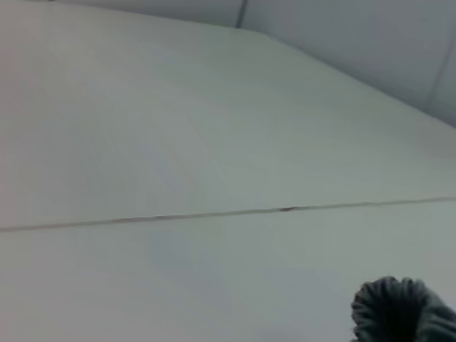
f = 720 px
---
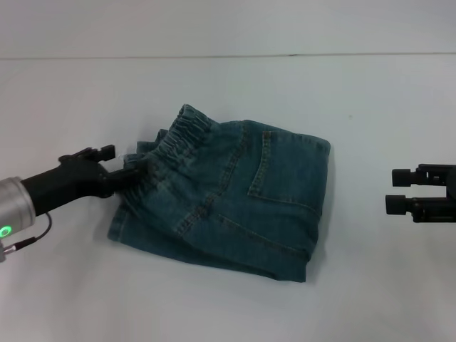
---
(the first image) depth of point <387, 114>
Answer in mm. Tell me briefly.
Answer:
Point <387, 114> appears at a camera distance of 937 mm.
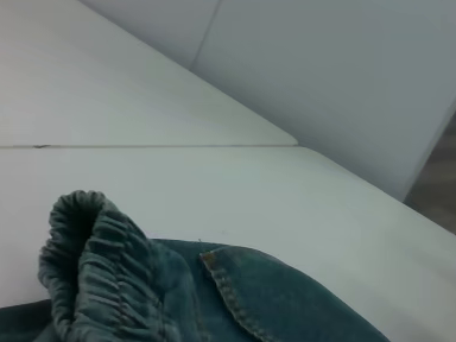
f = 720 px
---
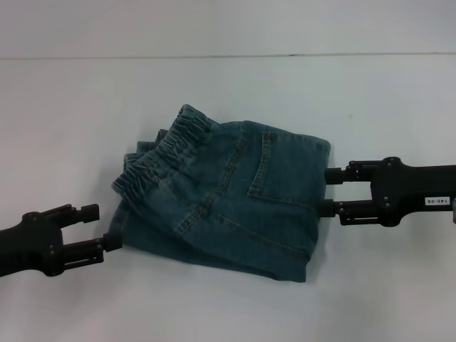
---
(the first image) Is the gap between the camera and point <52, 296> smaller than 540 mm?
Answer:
yes
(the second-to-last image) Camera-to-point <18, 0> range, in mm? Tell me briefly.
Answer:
The z-distance from the camera to point <18, 0> is 1070 mm.
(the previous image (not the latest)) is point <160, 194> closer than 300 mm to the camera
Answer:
no
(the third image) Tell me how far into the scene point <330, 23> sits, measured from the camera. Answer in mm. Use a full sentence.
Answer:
From where the picture was taken, point <330, 23> is about 1004 mm away.
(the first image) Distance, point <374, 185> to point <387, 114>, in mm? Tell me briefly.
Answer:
The estimated distance from point <387, 114> to point <374, 185> is 308 mm.
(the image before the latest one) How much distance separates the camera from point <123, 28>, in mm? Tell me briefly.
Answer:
The depth at point <123, 28> is 1204 mm.
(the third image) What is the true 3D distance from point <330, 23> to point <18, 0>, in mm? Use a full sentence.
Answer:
In the real scene, point <330, 23> and point <18, 0> are separated by 458 mm, point to point.
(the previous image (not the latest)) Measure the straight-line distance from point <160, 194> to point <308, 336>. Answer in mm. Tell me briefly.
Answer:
From point <160, 194> to point <308, 336> it is 223 mm.
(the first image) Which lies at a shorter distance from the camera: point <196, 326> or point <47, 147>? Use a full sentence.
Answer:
The nearer to the camera, of point <196, 326> and point <47, 147>, is point <196, 326>.
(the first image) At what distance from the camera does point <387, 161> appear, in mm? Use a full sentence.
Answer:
Relative to the camera, point <387, 161> sits at a depth of 732 mm.
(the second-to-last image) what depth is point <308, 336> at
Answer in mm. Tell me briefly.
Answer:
Point <308, 336> has a depth from the camera of 435 mm.
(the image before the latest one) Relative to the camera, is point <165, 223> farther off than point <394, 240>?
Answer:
no
